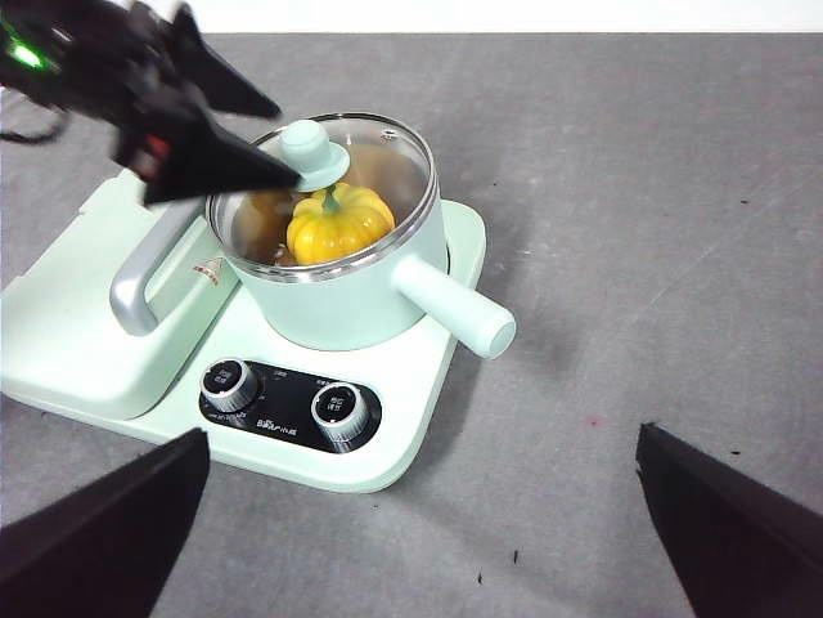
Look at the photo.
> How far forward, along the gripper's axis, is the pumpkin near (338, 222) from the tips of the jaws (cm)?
approximately 31.3 cm
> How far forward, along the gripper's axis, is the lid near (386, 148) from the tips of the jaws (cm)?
approximately 33.4 cm
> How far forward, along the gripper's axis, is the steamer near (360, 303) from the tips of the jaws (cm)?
approximately 25.0 cm
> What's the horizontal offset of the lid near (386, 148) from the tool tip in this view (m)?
left by 0.026 m
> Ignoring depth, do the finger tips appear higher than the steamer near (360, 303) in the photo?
no
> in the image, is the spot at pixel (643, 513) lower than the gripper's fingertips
yes
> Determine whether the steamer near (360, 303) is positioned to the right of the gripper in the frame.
no
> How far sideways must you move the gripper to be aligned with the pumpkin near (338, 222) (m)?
left by 0.061 m
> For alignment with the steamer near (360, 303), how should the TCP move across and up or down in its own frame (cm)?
left by 4.0 cm, down by 6.2 cm
